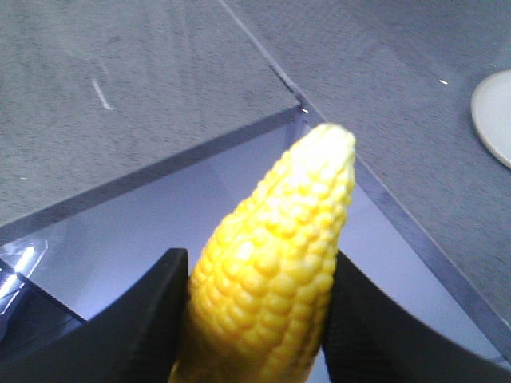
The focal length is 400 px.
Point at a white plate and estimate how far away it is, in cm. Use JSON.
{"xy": [492, 93], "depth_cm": 52.8}
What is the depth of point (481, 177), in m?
0.474
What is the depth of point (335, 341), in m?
0.072
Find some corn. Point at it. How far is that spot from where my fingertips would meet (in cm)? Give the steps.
Where the fingertips would meet: pixel (254, 278), depth ~ 12.0 cm
Corn: pixel (261, 281), depth ~ 9.4 cm
Forward = object depth - fingertip depth = 9.4 - 12.0 = -2.6 cm
Right of the fingertips ~ 0.2 cm
Down from the fingertips ~ -0.6 cm
Distance = sqrt(forward**2 + right**2 + down**2) = sqrt((-2.6)**2 + 0.2**2 + (-0.6)**2) = 2.7 cm
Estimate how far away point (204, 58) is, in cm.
61.3
